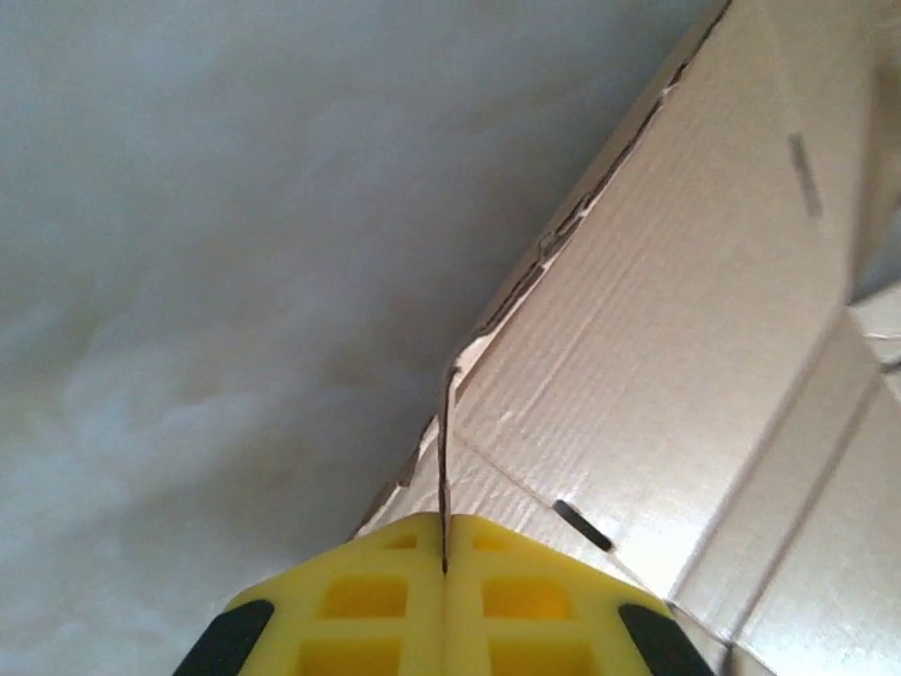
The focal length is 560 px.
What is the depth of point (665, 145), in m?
0.178
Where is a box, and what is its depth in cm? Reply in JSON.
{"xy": [670, 380], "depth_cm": 19.7}
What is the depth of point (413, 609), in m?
0.063
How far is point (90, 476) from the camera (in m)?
0.129
